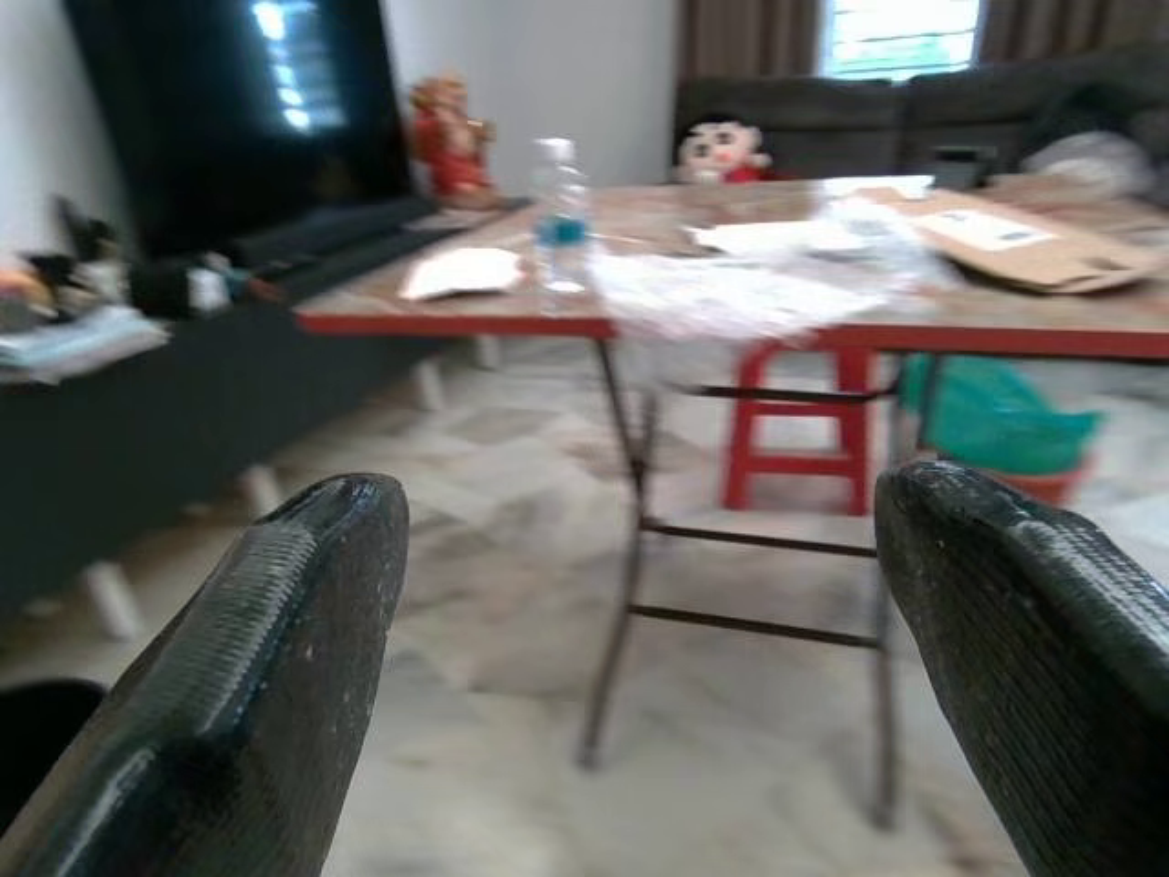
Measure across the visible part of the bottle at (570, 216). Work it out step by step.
True span ≈ 4.9 cm
Edges: (537, 216), (589, 216)
Span in pixels = 589 - 537 = 52 px
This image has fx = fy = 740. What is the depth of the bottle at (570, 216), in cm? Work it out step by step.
Distance = focal length * true span / span in pixels = 740 * 4.9 / 52 = 69.7 cm
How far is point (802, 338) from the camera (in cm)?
56.4
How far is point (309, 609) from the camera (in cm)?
6.7
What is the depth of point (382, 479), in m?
0.097
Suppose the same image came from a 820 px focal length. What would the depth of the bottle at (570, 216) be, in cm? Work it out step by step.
Distance = focal length * true span / span in pixels = 820 * 4.9 / 52 = 77.3 cm
